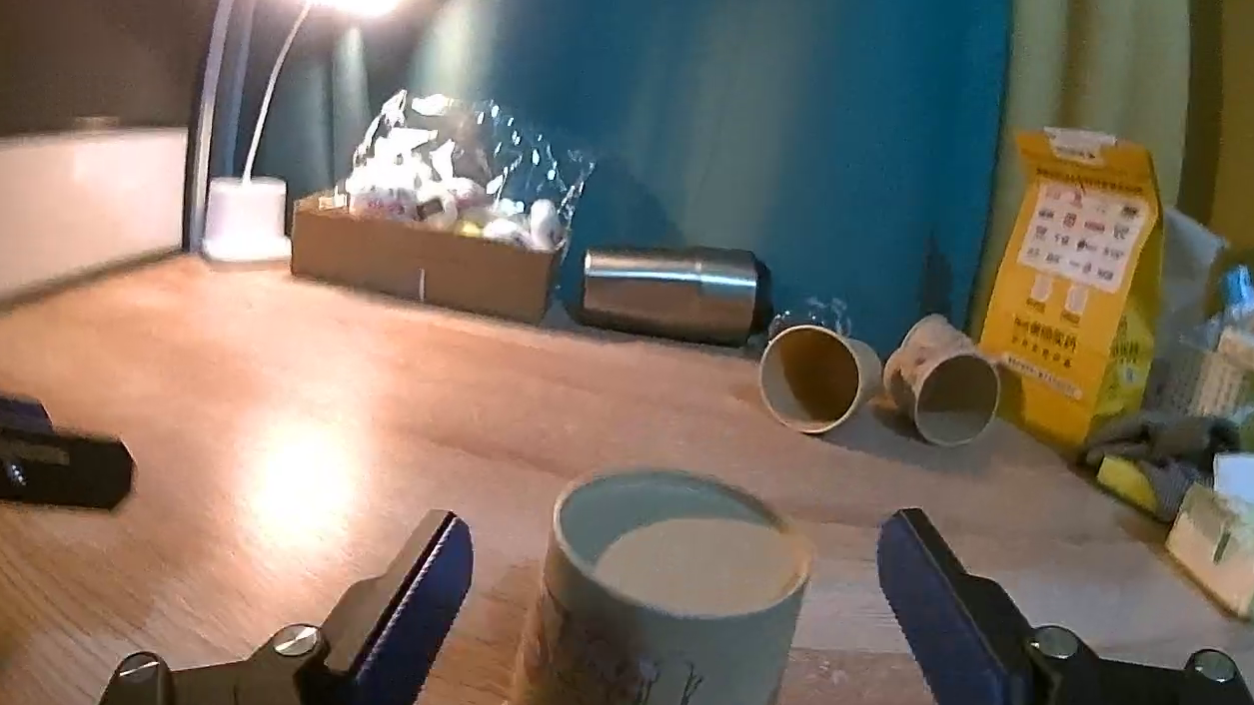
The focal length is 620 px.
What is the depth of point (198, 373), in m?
0.283
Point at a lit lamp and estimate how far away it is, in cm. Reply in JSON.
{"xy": [247, 213], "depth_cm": 50.2}
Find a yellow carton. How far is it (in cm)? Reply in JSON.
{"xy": [1074, 283], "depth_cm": 43.4}
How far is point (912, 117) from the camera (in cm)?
57.0
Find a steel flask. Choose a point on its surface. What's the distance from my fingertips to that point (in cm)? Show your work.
Where the fingertips would meet: pixel (681, 521), depth ≈ 12.9 cm
Steel flask: pixel (671, 294), depth ≈ 53.4 cm
Ahead = object depth - fingertip depth = 53.4 - 12.9 = 40.5 cm
Right of the fingertips ≈ -0.5 cm
Down from the fingertips ≈ -8.6 cm
Total distance = √(ahead² + right² + down²) = √(40.5² + (-0.5)² + (-8.6)²) = 41.4 cm
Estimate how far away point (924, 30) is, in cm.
53.8
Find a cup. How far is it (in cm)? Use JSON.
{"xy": [653, 684], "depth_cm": 10.0}
